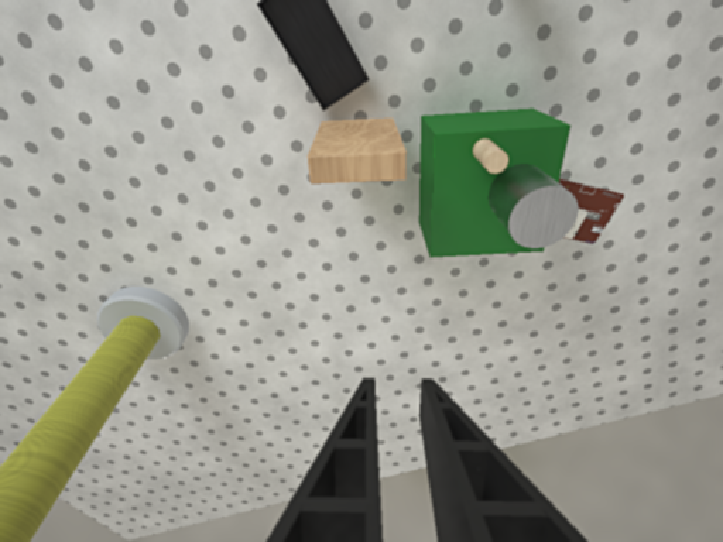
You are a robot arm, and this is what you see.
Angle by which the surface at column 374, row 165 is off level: 0 deg
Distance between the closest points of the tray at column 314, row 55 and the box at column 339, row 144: 0.01 m
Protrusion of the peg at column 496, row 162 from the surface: 0.03 m
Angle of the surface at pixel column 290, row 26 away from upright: 90 deg
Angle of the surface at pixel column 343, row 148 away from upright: 1 deg
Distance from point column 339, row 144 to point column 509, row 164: 0.12 m
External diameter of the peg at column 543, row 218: 0.04 m
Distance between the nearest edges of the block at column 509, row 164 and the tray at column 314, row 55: 0.05 m
